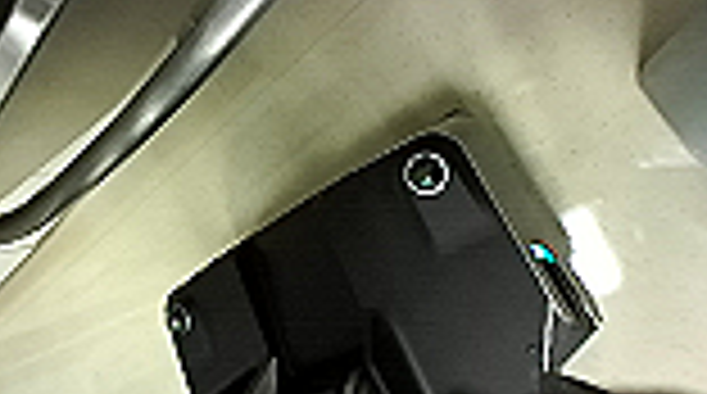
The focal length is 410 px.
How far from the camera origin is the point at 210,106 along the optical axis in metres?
1.009

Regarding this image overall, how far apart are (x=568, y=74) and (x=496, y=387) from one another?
1.662 feet

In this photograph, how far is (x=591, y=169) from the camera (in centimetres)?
68.4

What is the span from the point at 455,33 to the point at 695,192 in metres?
0.456

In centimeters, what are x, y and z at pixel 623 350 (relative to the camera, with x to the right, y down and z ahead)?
(44.6, 25.6, 68.6)

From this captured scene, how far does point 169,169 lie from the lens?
1102 mm

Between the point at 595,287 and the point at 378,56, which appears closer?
the point at 595,287

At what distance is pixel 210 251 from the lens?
108.2 cm

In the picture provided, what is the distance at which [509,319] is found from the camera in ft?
1.557

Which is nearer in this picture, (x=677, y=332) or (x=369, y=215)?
(x=369, y=215)

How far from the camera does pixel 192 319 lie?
0.745m

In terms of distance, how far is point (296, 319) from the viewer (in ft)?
2.202

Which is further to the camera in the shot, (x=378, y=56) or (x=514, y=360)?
(x=378, y=56)

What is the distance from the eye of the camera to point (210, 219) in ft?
3.495

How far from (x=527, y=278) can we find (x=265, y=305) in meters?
0.426

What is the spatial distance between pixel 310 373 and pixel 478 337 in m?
0.285

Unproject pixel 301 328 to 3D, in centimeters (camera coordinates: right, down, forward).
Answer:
(-8.5, 21.5, 66.6)

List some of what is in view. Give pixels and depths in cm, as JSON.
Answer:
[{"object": "curved grey metal bar", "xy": [129, 106], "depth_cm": 25.5}]
